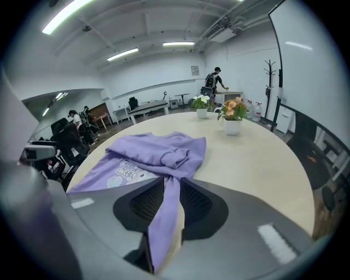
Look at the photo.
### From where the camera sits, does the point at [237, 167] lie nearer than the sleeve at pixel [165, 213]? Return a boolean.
False

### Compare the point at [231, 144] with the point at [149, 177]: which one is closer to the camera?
point at [149, 177]

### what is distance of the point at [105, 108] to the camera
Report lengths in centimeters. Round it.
388

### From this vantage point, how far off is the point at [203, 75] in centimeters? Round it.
395

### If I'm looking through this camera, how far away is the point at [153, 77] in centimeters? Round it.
366

